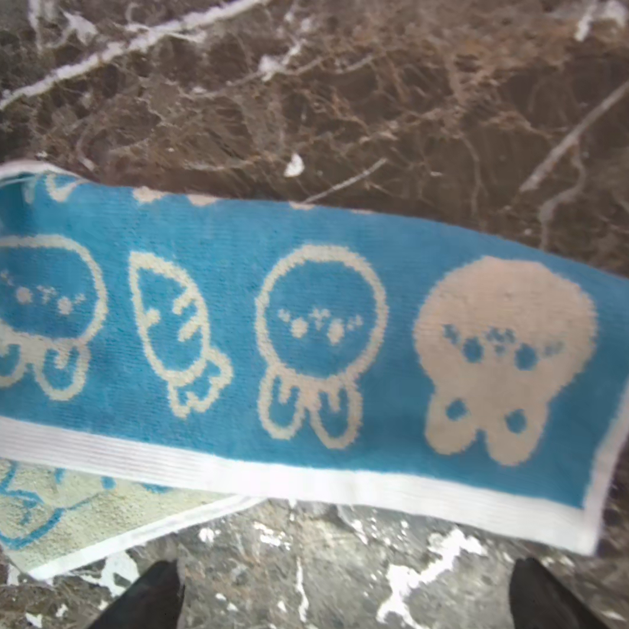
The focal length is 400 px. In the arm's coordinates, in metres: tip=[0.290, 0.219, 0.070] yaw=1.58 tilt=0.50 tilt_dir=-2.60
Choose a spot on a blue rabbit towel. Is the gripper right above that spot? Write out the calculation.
Blue rabbit towel: at (182, 341)
Where the gripper would land: (378, 497)
Error right in the image: about -0.075 m
Error up in the image: about 0.054 m
Image right, in the arm's axes = (cos(yaw), sin(yaw)) = (cos(1.58), sin(1.58)) = (-0.009, 1.000)
Image up, in the arm's axes = (-sin(yaw), cos(yaw)) = (-1.000, -0.009)
Move = error right * image right + error up * image up = -0.075 * (-0.009, 1.000) + 0.054 * (-1.000, -0.009) = (-0.053, -0.075) m
Target = tip + move = (0.290, 0.219) + (-0.053, -0.075) = (0.237, 0.144) m
Distance to move = sqrt((-0.053)^2 + (-0.075)^2) = 0.092 m
Lined up (within 0.02 m)? 0.092 >= 0.02, so no
